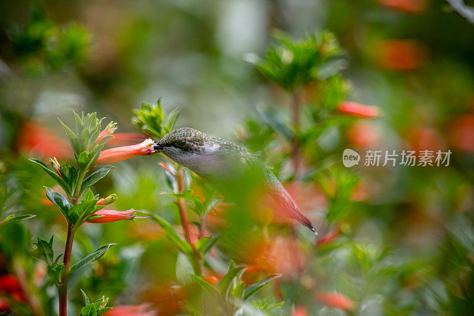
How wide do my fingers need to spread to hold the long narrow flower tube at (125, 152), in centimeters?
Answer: 0.5 cm
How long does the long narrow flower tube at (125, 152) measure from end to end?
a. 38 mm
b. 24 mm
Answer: b.
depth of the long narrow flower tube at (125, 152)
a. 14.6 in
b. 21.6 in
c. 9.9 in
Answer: c.
